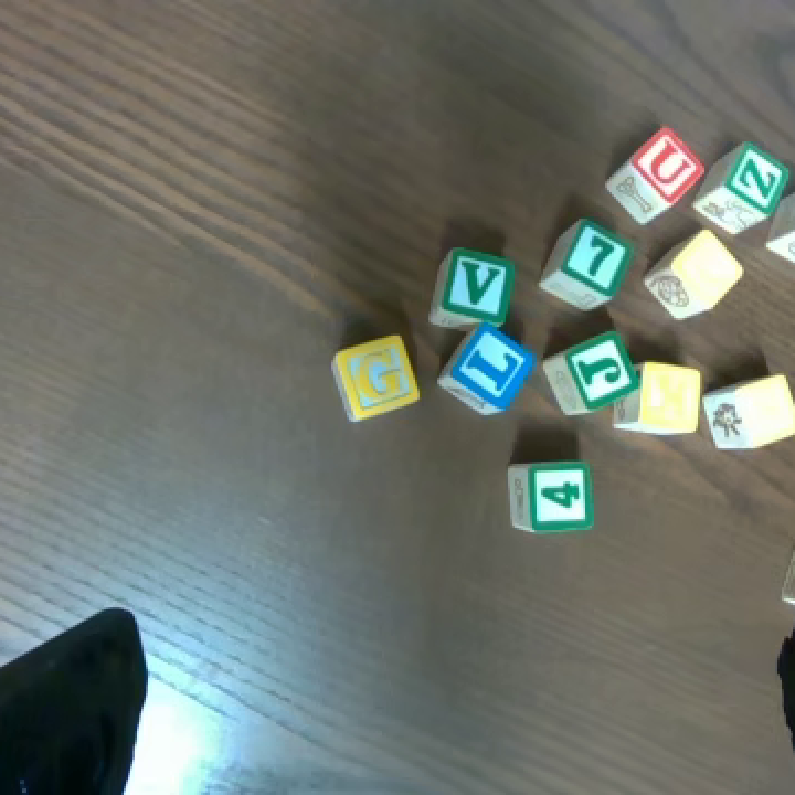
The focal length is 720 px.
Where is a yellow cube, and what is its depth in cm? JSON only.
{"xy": [656, 409], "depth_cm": 33.9}
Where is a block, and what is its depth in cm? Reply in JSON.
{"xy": [696, 274], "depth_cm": 34.9}
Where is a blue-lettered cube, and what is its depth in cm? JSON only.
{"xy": [484, 376], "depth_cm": 32.1}
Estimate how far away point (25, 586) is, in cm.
30.0
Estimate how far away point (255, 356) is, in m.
0.329
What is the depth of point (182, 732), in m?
0.309
